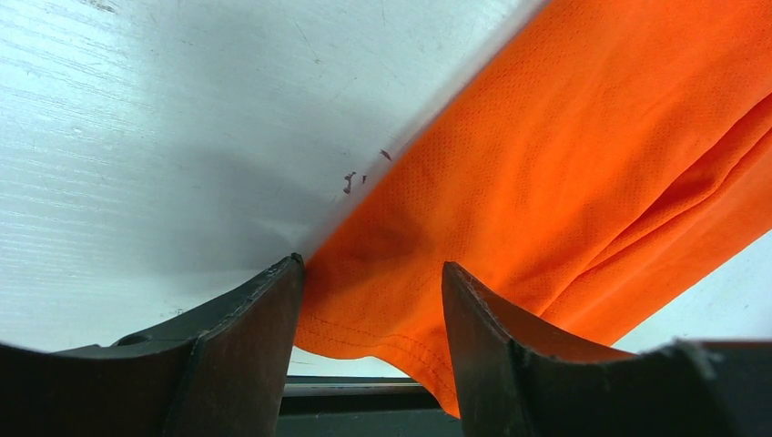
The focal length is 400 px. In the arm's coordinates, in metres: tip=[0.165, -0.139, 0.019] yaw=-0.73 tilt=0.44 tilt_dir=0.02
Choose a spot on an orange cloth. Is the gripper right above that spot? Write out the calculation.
Orange cloth: at (580, 182)
Where the gripper would land: (363, 254)
Error right in the picture ≈ 0.100 m
Error up in the picture ≈ 0.016 m
Picture right, in the arm's axes = (cos(yaw), sin(yaw)) = (cos(-0.73), sin(-0.73)) = (0.745, -0.667)
Picture up, in the arm's axes = (-sin(yaw), cos(yaw)) = (0.667, 0.745)
Move = error right * picture right + error up * picture up = 0.100 * (0.745, -0.667) + 0.016 * (0.667, 0.745) = (0.085, -0.055) m
Target = tip + move = (0.165, -0.139) + (0.085, -0.055) = (0.250, -0.194) m
Length of the move = sqrt(0.085^2 + (-0.055)^2) = 0.101 m
Lined up (within 0.02 m)? 0.101 >= 0.02, so no
